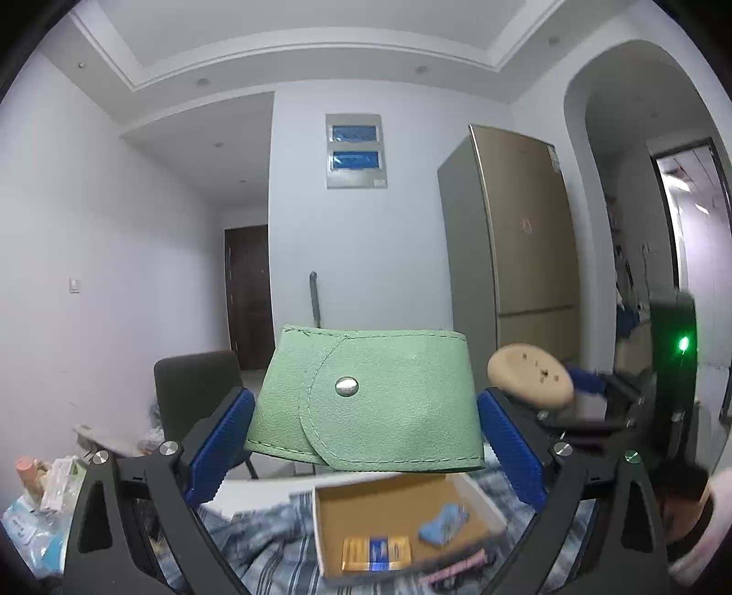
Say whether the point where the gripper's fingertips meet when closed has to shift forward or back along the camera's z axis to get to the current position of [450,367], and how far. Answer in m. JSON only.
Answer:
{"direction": "back", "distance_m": 0.018}

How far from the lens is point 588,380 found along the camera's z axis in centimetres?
17.9

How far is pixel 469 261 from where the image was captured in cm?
122.1

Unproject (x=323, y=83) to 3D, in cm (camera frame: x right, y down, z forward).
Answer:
(-27.0, -143.8, 135.2)

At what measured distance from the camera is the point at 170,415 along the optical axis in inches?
32.00

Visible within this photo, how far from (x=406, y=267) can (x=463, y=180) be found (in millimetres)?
546

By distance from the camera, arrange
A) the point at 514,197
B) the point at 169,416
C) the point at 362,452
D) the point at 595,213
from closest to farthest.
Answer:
the point at 362,452, the point at 169,416, the point at 514,197, the point at 595,213

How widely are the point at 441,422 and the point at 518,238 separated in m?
1.13

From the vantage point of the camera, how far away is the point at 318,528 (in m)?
0.29

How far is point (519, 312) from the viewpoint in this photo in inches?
40.10

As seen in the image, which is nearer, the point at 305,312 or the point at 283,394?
the point at 283,394

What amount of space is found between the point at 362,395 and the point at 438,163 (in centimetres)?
168.4

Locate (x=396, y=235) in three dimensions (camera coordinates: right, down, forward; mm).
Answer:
(166, -392, 1455)

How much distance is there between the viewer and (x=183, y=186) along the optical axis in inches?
94.17

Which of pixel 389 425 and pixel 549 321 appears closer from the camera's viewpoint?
pixel 389 425

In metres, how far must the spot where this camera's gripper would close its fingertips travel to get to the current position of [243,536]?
0.34

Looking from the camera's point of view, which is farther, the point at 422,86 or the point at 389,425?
the point at 422,86

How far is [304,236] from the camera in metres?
1.40

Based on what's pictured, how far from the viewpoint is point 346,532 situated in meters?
0.32

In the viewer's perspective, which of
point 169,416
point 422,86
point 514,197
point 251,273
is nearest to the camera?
point 169,416

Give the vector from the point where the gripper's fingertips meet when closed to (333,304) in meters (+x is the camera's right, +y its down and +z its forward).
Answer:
(-0.162, -0.056, 1.301)

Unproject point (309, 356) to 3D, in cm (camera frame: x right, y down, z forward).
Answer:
(-2.4, 2.1, 12.0)

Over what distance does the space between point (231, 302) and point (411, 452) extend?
14.027 feet

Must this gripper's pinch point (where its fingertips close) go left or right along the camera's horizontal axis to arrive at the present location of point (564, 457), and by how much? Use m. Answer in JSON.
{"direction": "right", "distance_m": 0.057}

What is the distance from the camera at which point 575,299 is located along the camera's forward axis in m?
1.06

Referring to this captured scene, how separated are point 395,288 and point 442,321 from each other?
319mm

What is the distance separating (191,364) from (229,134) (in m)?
1.93
